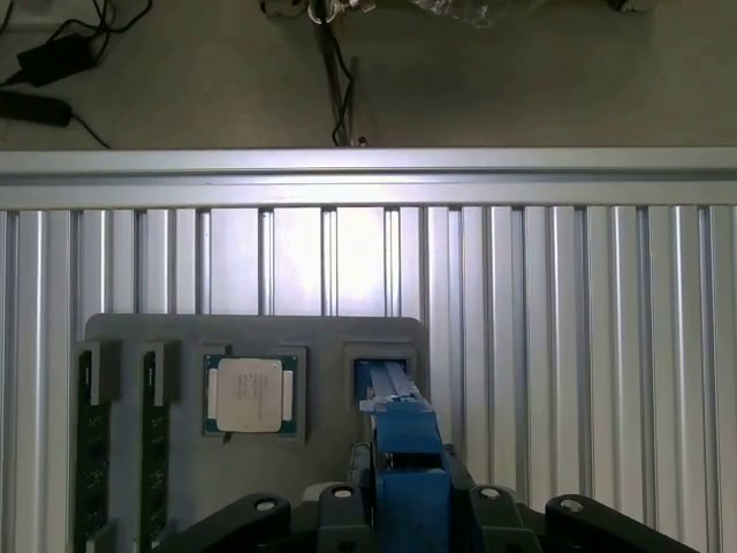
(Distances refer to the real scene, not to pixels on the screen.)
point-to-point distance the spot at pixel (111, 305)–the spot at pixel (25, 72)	1218 mm
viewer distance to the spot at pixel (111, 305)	283 mm
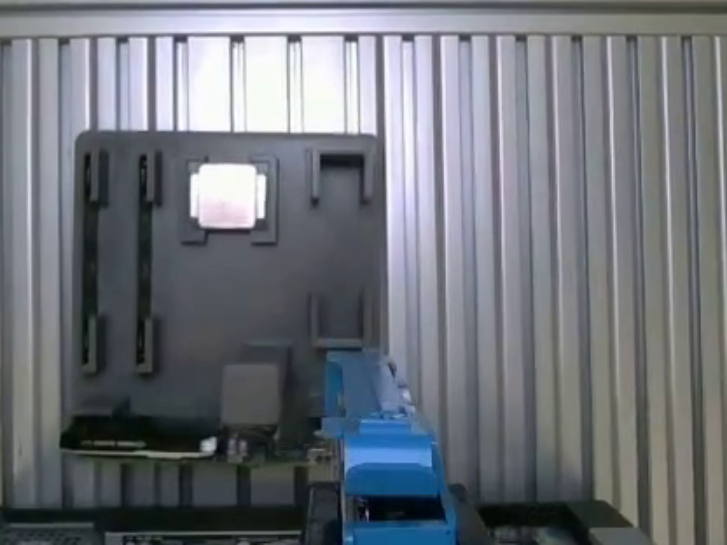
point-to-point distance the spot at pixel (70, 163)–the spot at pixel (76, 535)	245 mm
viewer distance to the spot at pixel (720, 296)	497 mm
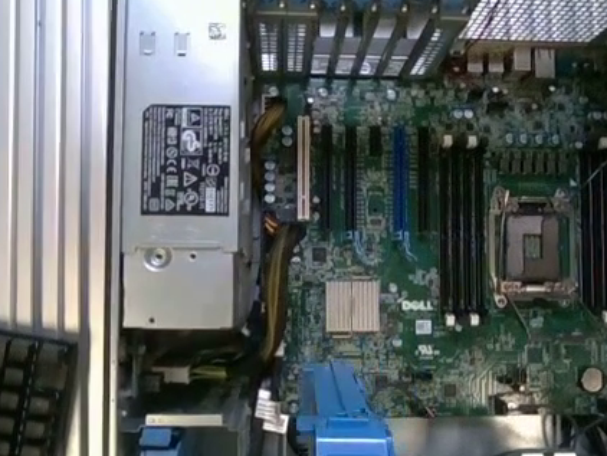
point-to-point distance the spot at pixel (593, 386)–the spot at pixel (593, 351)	29 mm
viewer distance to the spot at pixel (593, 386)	471 mm
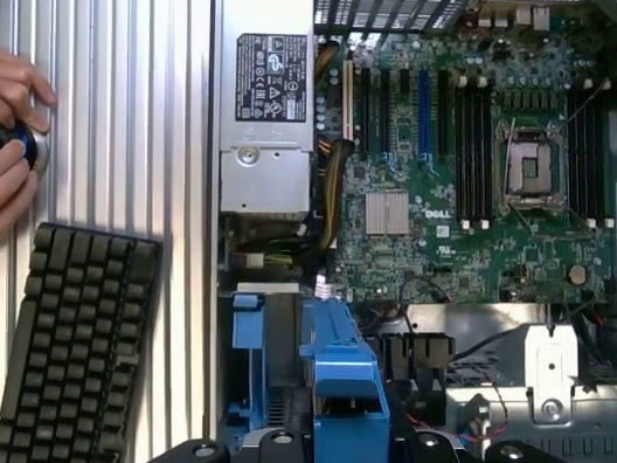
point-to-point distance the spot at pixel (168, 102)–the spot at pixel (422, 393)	381 mm
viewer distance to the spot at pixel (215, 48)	322 mm
